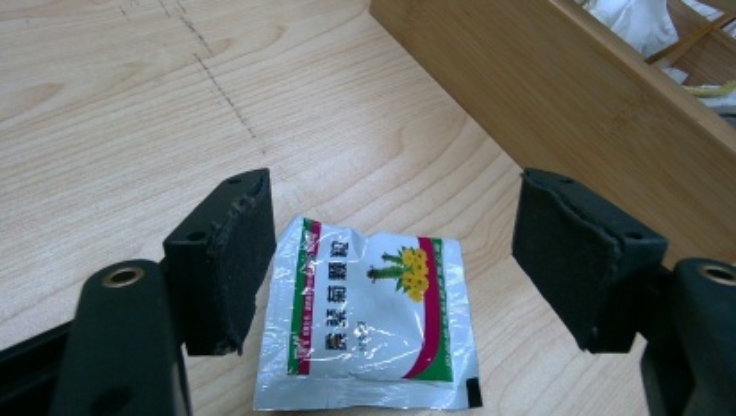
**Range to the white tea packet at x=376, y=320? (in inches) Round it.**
6 in

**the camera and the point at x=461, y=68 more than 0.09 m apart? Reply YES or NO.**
YES

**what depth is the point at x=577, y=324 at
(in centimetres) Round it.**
8 cm

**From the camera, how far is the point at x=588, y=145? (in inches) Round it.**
7 in

